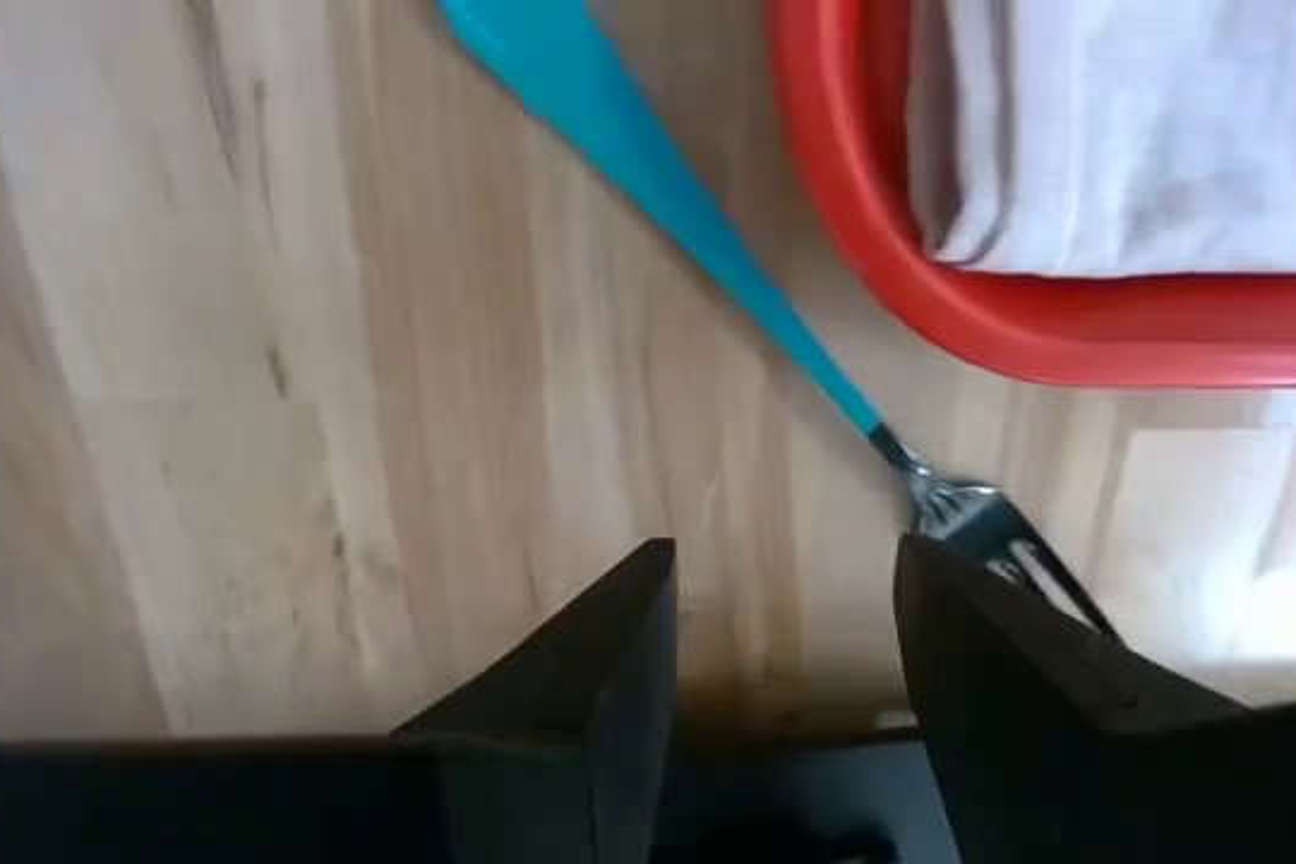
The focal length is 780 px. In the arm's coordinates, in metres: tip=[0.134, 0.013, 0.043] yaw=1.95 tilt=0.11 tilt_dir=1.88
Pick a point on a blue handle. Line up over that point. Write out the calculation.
Blue handle: at (538, 39)
Where the gripper would land: (729, 420)
Offset right in the image: about -0.034 m
Offset up in the image: about 0.073 m
Image right, in the arm's axes = (cos(yaw), sin(yaw)) = (cos(1.95), sin(1.95)) = (-0.370, 0.929)
Image up, in the arm's axes = (-sin(yaw), cos(yaw)) = (-0.929, -0.370)
Move = offset right * image right + offset up * image up = -0.034 * (-0.370, 0.929) + 0.073 * (-0.929, -0.370) = (-0.055, -0.059) m
New position = tip + move = (0.134, 0.013) + (-0.055, -0.059) = (0.079, -0.046) m
Distance to move = sqrt((-0.055)^2 + (-0.059)^2) = 0.081 m
Lined up before the move (within 0.02 m)? 0.081 >= 0.02, so no
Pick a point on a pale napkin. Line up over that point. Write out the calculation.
Pale napkin: at (1158, 135)
Where the gripper would land: (729, 420)
Offset right in the image: about 0.077 m
Offset up in the image: about 0.058 m
Image right, in the arm's axes = (cos(yaw), sin(yaw)) = (cos(1.95), sin(1.95)) = (-0.370, 0.929)
Image up, in the arm's axes = (-sin(yaw), cos(yaw)) = (-0.929, -0.370)
Move = offset right * image right + offset up * image up = 0.077 * (-0.370, 0.929) + 0.058 * (-0.929, -0.370) = (-0.082, 0.050) m
New position = tip + move = (0.134, 0.013) + (-0.082, 0.050) = (0.052, 0.063) m
Distance to move = sqrt((-0.082)^2 + 0.050^2) = 0.096 m
Lined up before the move (within 0.02 m)? 0.096 >= 0.02, so no
